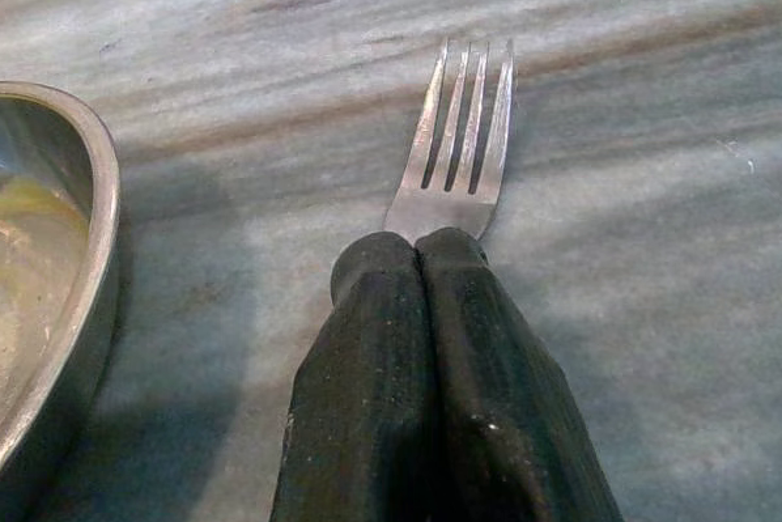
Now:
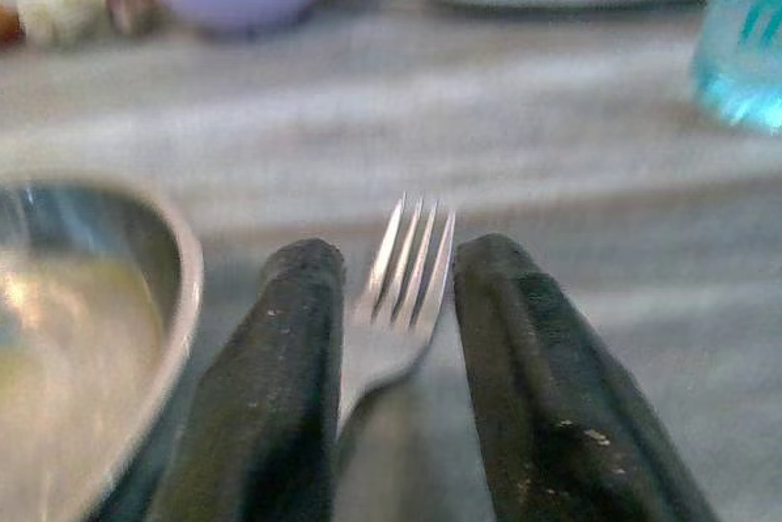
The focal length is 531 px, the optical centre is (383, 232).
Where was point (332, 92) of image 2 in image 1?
out of view
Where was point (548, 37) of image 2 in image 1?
out of view
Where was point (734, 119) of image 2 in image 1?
out of view
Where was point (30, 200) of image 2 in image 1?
out of view
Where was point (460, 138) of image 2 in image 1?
out of view
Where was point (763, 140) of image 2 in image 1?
out of view
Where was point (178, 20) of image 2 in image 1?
out of view
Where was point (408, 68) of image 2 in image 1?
out of view
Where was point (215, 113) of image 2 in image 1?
out of view
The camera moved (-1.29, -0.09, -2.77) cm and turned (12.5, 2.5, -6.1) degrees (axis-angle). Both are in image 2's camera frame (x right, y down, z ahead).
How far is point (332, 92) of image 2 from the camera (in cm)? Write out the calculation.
Match in image 1: out of view, so can't triangulate
Depth by eye ≈ 27.7 cm
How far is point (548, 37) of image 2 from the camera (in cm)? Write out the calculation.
Match in image 1: out of view, so can't triangulate
Depth by eye ≈ 30.3 cm
